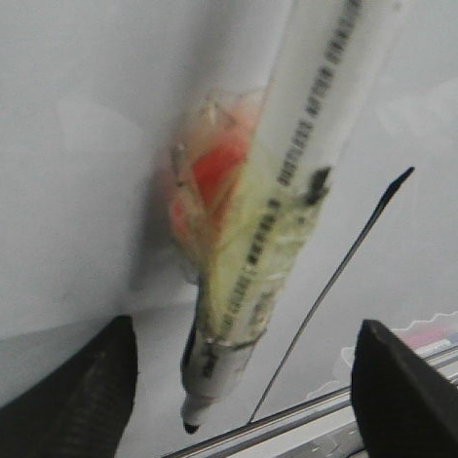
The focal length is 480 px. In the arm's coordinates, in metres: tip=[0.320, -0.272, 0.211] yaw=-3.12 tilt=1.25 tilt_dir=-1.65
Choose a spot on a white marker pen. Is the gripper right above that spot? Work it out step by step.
White marker pen: pixel (270, 224)
Going straight down, the gripper lands at: (245, 351)
Error right in the image ≈ -0.010 m, after correcting for the viewing angle (in raw pixels, the point is right of the landing spot)
Error up in the image ≈ -0.003 m
Image right, in the arm's axes = (cos(yaw), sin(yaw)) = (cos(-3.12), sin(-3.12)) = (-1.000, -0.022)
Image up, in the arm's axes = (-sin(yaw), cos(yaw)) = (0.022, -1.000)
Move = error right * image right + error up * image up = -0.010 * (-1.000, -0.022) + (-0.003) * (0.022, -1.000) = (0.010, 0.003) m
Goal = tip + move = (0.320, -0.272) + (0.010, 0.003) = (0.330, -0.269) m
Length of the move = sqrt(0.010^2 + 0.003^2) = 0.010 m
Lined up (within 0.02 m)? 0.010 < 0.02, so yes
